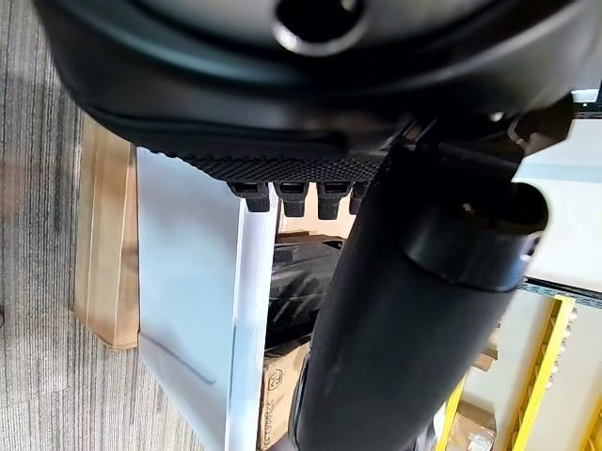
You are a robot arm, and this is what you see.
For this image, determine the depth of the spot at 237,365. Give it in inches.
10.3 in
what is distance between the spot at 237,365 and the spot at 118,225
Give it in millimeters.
318 mm
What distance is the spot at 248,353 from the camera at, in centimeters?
25.7 cm
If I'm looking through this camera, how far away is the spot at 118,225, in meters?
0.435 m
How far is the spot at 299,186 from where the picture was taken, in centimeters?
14.4 cm
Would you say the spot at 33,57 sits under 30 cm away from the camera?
Nope
